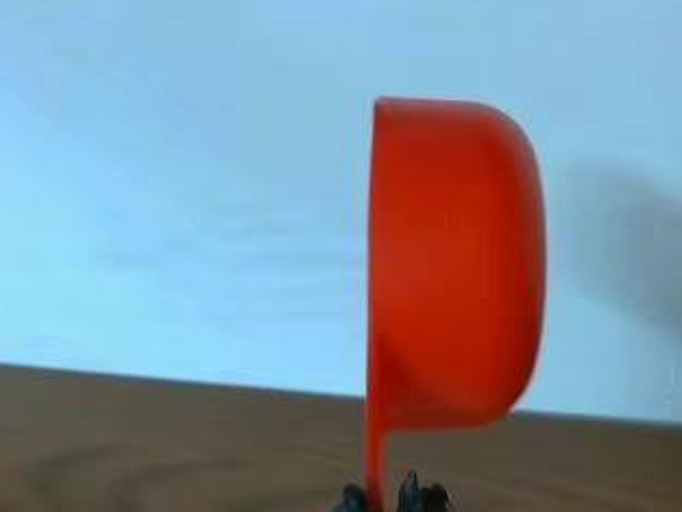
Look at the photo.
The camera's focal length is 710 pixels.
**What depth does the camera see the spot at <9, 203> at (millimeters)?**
Approx. 501 mm

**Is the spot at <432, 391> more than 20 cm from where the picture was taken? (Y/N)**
N

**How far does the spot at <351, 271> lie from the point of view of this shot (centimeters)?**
Approx. 42.0 cm

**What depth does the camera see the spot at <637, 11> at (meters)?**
Approx. 0.260 m

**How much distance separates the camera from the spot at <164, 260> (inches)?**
Approx. 18.9 in

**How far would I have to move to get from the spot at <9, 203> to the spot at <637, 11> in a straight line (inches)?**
Approx. 16.5 in

